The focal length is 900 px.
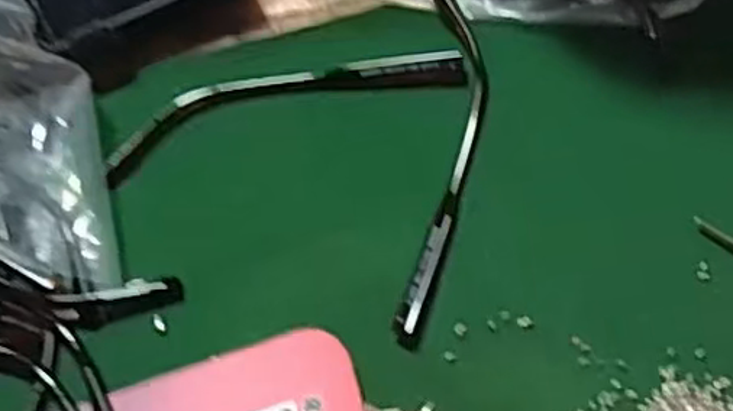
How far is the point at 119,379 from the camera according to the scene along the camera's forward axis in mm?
296

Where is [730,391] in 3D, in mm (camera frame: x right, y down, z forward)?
(113, 58, 273)

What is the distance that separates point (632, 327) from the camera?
28.3 cm

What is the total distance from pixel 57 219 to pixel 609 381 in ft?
0.626

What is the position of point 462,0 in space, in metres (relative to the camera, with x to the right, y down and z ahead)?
(0.035, -0.075, 0.327)

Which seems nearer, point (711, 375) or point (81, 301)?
point (711, 375)

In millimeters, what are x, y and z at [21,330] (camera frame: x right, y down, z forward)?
(-111, 40, 304)

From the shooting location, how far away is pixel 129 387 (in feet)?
0.968

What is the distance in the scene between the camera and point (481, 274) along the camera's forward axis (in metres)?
0.296

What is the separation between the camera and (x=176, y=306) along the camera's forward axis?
0.306 meters

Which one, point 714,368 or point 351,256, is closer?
point 714,368

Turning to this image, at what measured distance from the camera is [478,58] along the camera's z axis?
31.8 centimetres

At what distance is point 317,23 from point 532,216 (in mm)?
112

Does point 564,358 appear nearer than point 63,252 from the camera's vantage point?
Yes

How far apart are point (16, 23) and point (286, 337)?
144mm

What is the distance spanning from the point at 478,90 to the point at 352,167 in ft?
0.171

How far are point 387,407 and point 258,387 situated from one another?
0.134 feet

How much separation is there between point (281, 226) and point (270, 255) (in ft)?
0.035

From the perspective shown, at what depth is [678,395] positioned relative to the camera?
10.77 inches

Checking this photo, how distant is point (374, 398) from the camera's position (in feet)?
0.935

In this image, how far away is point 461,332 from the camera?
29.1cm
